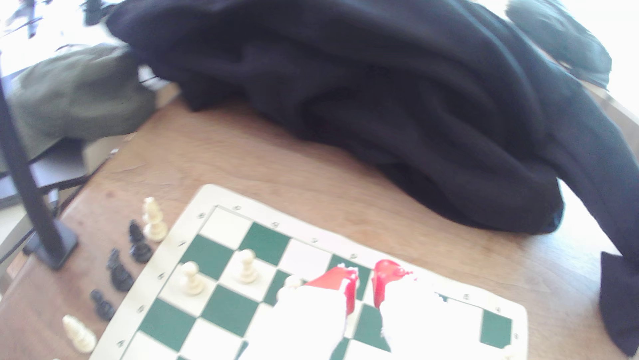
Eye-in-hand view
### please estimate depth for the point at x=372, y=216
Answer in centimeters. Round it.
approx. 39 cm

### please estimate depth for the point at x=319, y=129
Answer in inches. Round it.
approx. 17 in

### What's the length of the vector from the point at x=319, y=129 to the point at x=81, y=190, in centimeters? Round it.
approx. 26 cm

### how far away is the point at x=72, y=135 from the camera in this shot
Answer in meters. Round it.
approx. 0.35 m

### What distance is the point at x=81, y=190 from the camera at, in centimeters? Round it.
approx. 33 cm

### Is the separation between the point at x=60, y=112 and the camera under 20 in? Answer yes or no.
yes

